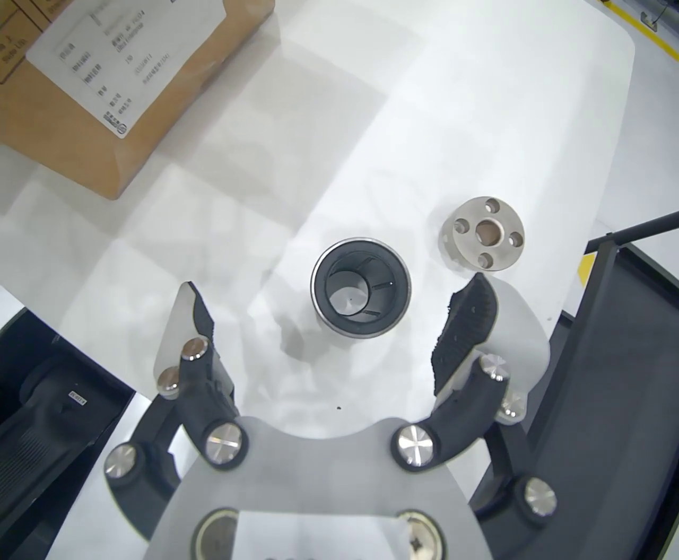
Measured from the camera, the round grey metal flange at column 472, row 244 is 17.6 centimeters away.
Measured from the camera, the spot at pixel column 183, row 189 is 20.2 centimeters away.
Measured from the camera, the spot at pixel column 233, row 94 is 21.3 centimeters away.
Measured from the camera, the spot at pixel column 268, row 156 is 20.7 centimeters away.
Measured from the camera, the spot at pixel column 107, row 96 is 14.7 centimeters away.
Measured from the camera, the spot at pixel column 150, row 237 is 19.7 centimeters away.
